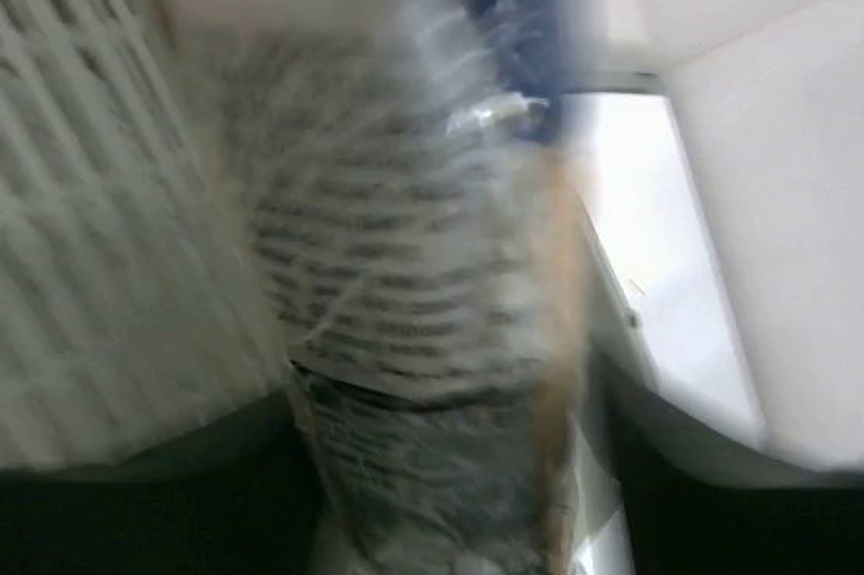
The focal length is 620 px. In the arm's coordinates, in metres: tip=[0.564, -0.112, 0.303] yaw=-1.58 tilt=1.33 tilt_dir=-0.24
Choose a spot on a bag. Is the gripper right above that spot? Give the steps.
Bag: pixel (404, 251)
Spot straight below the gripper: (318, 381)
Offset right in the picture: about -0.057 m (measured parallel to the ground, though from here the point appears right of the landing spot)
Offset up in the picture: about -0.009 m (measured parallel to the ground, though from here the point appears above the landing spot)
Picture right, in the arm's axes = (cos(yaw), sin(yaw)) = (cos(-1.58), sin(-1.58)) = (-0.009, -1.000)
Picture up, in the arm's axes = (-sin(yaw), cos(yaw)) = (1.000, -0.009)
Move = offset right * picture right + offset up * picture up = -0.057 * (-0.009, -1.000) + (-0.009) * (1.000, -0.009) = (-0.008, 0.057) m
Target = tip + move = (0.564, -0.112) + (-0.008, 0.057) = (0.556, -0.055) m
Distance to move = sqrt((-0.008)^2 + 0.057^2) = 0.058 m
Lined up (within 0.02 m)? 0.058 >= 0.02, so no
